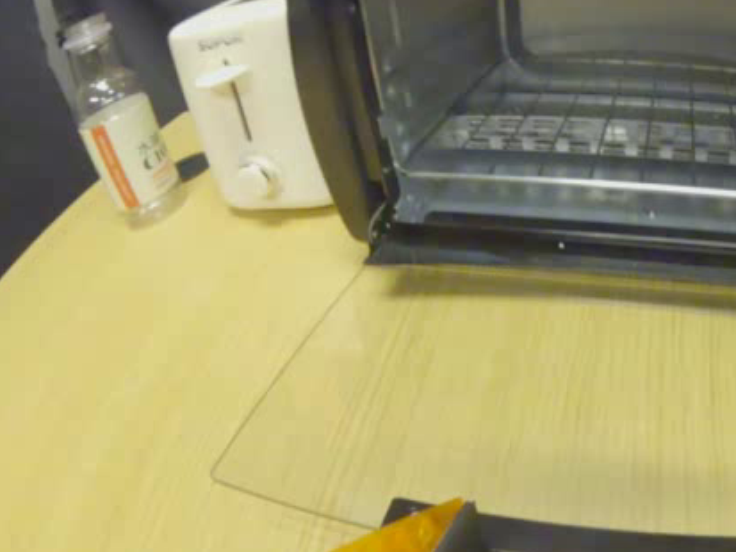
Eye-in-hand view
- Seen from the camera, which is farther off, the spot at [681, 438] or the white toaster at [246, 102]? Reply in plain English.
- Comparing the spot at [681, 438] with the white toaster at [246, 102], the object at greater depth is the white toaster at [246, 102].
- Range to the black toaster oven at [699, 109]? A rough figure will do. Reply in plain English.
- Along the camera's viewing axis, the black toaster oven at [699, 109] is 30 centimetres out.
- What's the z-distance of the spot at [507, 447] from the camera? A rough figure will do. Reply in plain English.
- Relative to the camera, the spot at [507, 447] sits at a depth of 21 centimetres.
- Estimate the camera's range to the spot at [154, 358]. A rough figure will do. Reply in plain English.
- Seen from the camera, the spot at [154, 358] lies at a depth of 32 centimetres.
- Depth check: which is nearer the camera, the spot at [188, 227] or the spot at [286, 109]? Reply in plain English.
- Of the spot at [188, 227] and the spot at [286, 109], nearest the camera position is the spot at [286, 109].
